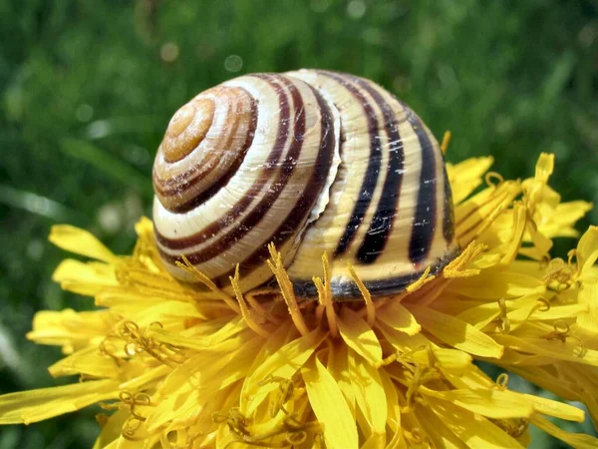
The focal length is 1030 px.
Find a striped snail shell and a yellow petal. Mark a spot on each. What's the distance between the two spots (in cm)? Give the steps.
Striped snail shell: pixel (303, 184), depth ≈ 7.1 cm
Yellow petal: pixel (486, 402), depth ≈ 6.8 cm
Offset across the image ≈ 1.9 cm
Depth offset = 7.1 - 6.8 = 0.3 cm
Total distance = √(offset across the image² + depth offset²) = √(1.9² + 0.3²) = 1.9 cm
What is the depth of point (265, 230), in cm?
7.1
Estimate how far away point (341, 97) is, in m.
0.075
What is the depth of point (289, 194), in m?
0.071
